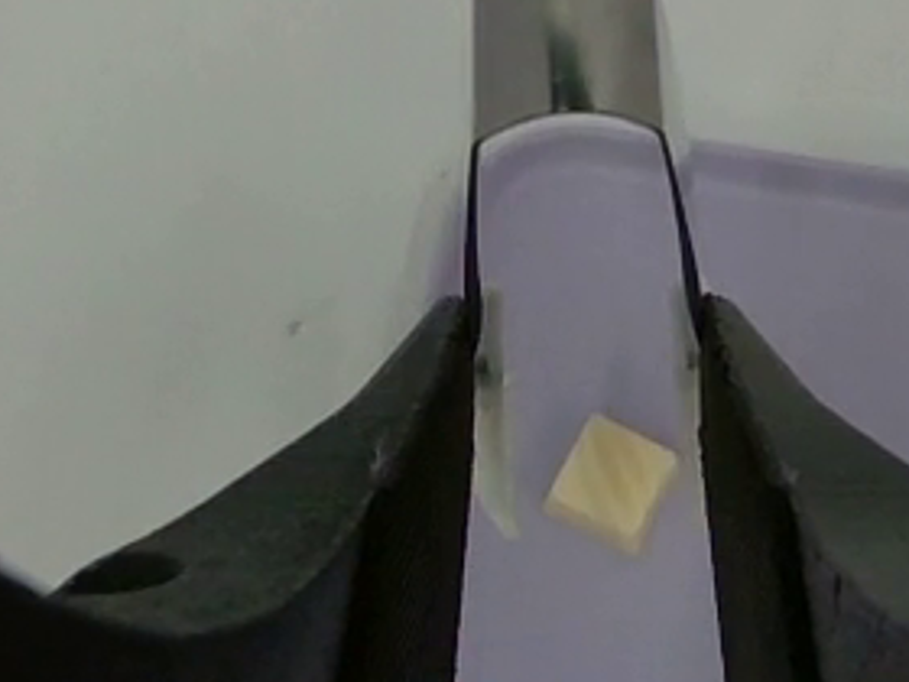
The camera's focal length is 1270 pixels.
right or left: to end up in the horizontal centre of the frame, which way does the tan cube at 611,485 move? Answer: left
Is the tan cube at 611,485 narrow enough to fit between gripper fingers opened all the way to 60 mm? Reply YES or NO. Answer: YES
